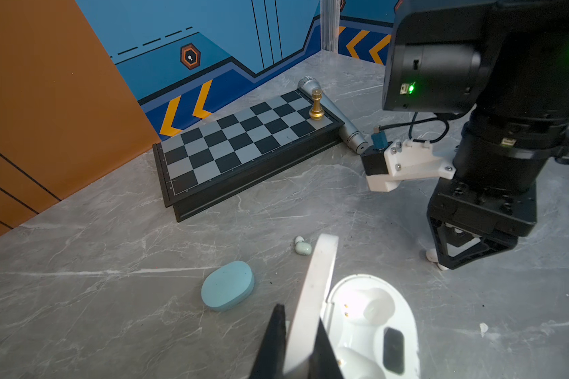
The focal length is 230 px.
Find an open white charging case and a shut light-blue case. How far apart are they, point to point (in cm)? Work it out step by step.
Open white charging case: pixel (371, 326), depth ≈ 10.1 cm
Shut light-blue case: pixel (228, 285), depth ≈ 25.8 cm
Gap in the image plane ≈ 12.0 cm
Depth gap = 25.8 - 10.1 = 15.7 cm
Distance = √(gap in the image plane² + depth gap²) = √(12.0² + 15.7²) = 19.8 cm
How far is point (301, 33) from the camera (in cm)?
67.5
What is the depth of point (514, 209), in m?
0.174
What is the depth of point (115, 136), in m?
0.442
